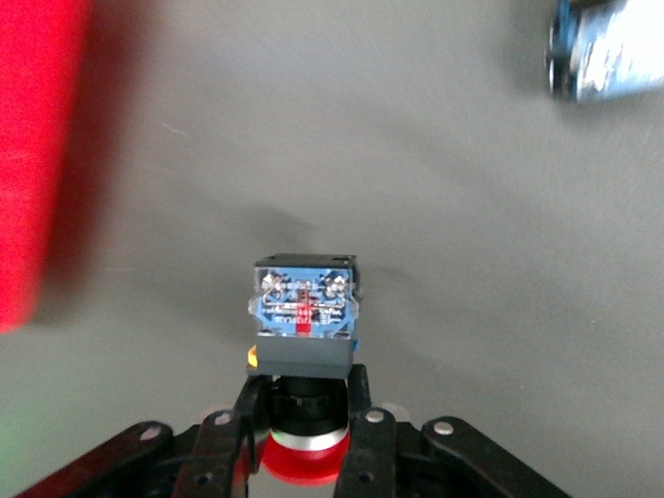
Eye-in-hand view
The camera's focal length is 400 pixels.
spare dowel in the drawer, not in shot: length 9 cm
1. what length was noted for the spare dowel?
9 cm
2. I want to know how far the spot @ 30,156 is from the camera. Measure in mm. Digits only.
173
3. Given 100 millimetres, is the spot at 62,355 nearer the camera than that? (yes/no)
no
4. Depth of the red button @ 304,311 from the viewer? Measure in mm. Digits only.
134
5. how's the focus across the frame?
slightly soft, blurry near the edges
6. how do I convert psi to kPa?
Multiply the psi value by about 6.895 to get kPa.
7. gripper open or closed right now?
It's closed on the part between its black fingers.
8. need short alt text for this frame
Black gripper fingers holding a red-capped part with a clear and blue block above a grey surface.
